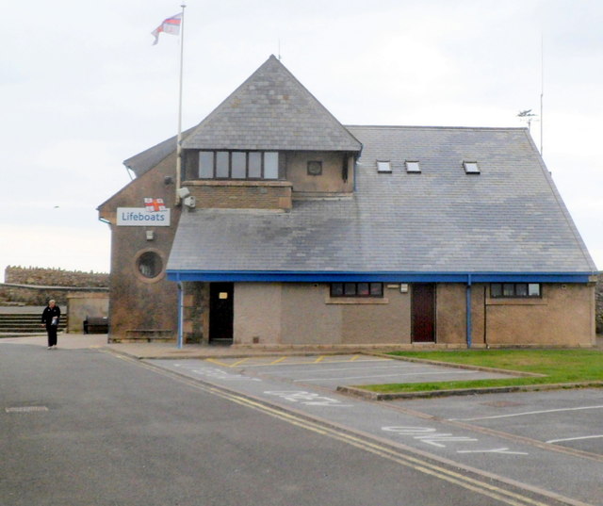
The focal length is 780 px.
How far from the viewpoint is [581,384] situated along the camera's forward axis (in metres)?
16.2

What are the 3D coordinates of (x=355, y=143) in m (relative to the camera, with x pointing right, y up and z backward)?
(2.09, 4.22, -30.06)

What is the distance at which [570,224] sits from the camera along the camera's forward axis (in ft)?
98.4

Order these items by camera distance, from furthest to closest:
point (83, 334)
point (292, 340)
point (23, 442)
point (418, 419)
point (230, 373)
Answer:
1. point (83, 334)
2. point (292, 340)
3. point (230, 373)
4. point (418, 419)
5. point (23, 442)

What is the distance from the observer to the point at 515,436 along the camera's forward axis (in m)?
10.7

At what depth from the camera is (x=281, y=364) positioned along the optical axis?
73.0ft

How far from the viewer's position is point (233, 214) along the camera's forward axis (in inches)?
1167

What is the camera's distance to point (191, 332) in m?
28.8

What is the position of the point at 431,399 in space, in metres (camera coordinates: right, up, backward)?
(2.46, -2.77, -14.68)

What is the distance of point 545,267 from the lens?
90.8 ft

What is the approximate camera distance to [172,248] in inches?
1091

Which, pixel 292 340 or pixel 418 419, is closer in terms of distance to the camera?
pixel 418 419

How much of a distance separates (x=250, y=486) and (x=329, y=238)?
2144cm

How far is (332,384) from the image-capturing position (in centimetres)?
1712

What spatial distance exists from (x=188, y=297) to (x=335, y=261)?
5632 millimetres

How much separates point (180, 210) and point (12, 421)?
19.7 metres

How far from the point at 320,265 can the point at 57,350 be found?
959 centimetres

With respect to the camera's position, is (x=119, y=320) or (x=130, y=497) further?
(x=119, y=320)

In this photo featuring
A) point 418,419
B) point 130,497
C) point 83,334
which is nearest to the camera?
point 130,497

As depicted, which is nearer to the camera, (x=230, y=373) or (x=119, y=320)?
(x=230, y=373)

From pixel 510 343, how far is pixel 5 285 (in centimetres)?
3115

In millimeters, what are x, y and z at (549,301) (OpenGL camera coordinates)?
(8963, -1735, -28125)

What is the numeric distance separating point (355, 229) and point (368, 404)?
51.5 ft
